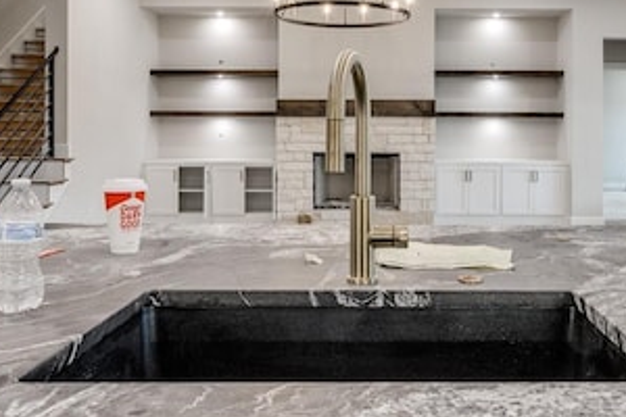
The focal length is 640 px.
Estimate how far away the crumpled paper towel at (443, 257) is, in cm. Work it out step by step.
Edges: (374, 256), (512, 256)
Actual span ≈ 31.5 cm
Span in the image = 512 - 374 = 138 px
Distance from the camera = focal length * actual span / span in the image = 640 * 31.5 / 138 = 146.1 cm
